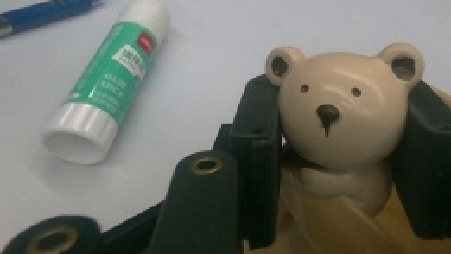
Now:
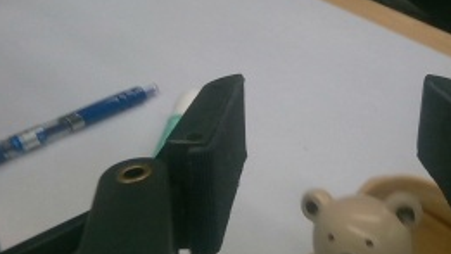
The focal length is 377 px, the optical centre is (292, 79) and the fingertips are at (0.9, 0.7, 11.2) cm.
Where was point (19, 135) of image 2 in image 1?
out of view
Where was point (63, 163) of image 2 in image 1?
out of view
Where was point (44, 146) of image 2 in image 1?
out of view
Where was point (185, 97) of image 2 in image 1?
[133, 5]
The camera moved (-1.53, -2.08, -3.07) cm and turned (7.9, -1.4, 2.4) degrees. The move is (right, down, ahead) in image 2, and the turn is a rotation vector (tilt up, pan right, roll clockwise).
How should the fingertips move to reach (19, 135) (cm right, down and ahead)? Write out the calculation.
In image 1: out of view, so can't triangulate
Depth ≈ 21.8 cm
Right of the camera ≈ -16.0 cm
Down from the camera ≈ 3.3 cm
From the fingertips = (right, down, depth) − fingertips = (-16.0, 3.3, 21.8) − (0.9, 0.7, 11.2) = (-16.9, 2.6, 10.6) cm
Between the fingers? no
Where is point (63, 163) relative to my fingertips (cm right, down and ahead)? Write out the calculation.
In image 1: out of view, so can't triangulate
Depth ≈ 21.8 cm
Right of the camera ≈ -13.4 cm
Down from the camera ≈ 4.9 cm
From the fingertips = (right, down, depth) − fingertips = (-13.4, 4.9, 21.8) − (0.9, 0.7, 11.2) = (-14.3, 4.2, 10.6) cm
Between the fingers? no
